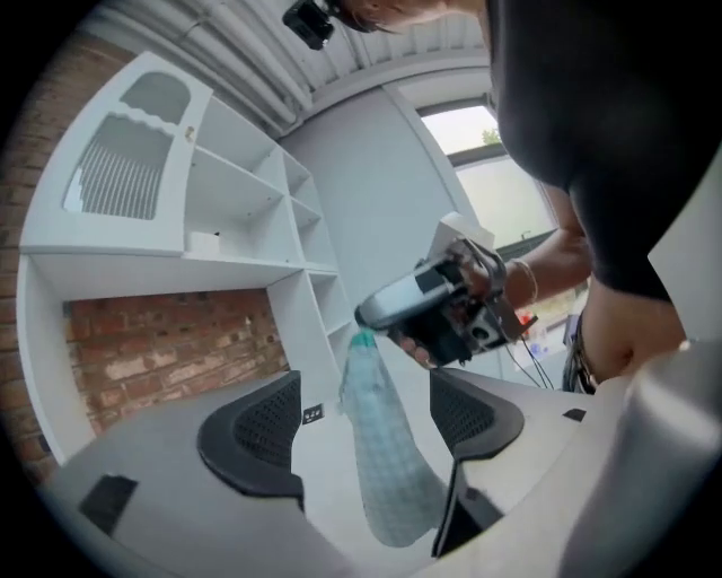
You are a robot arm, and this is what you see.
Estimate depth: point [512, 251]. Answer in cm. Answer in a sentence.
It's 100.6 cm away.
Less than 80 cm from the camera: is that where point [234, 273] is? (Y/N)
Y
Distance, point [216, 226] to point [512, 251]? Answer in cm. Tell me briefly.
Close to 171.0 cm.
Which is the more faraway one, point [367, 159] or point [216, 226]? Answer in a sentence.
It would be point [367, 159].
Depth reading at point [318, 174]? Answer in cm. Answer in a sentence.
That's 103.5 cm.
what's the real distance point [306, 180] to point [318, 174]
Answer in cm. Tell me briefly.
roughly 18.9 cm
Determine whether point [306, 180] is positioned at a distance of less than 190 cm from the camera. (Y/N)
Y
